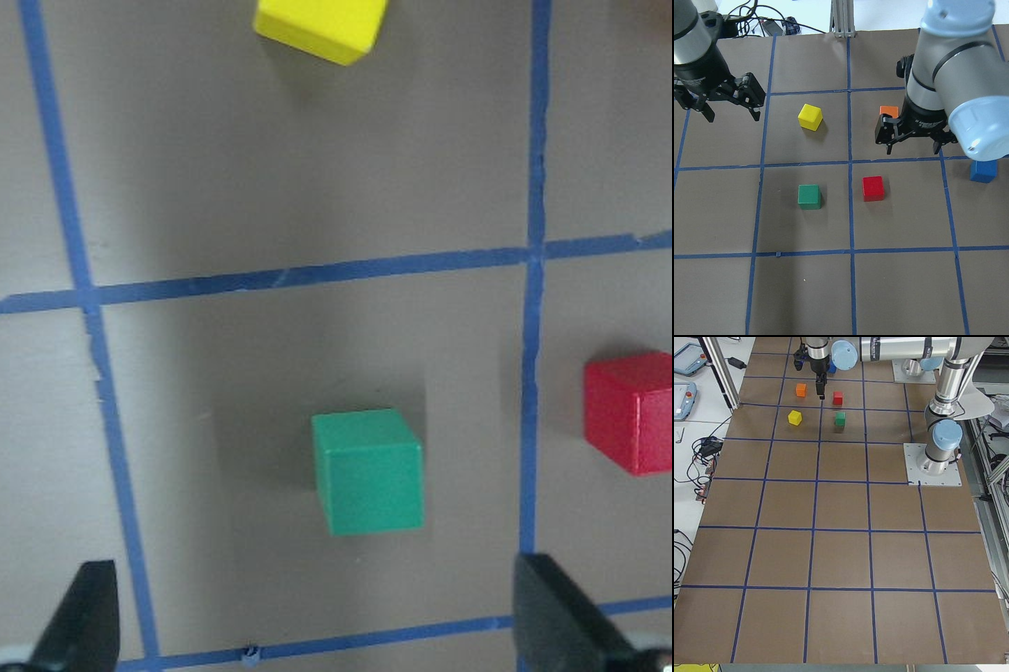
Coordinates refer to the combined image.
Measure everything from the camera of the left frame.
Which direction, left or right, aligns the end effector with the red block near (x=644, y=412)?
right
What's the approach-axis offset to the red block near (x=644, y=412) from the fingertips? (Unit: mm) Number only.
172
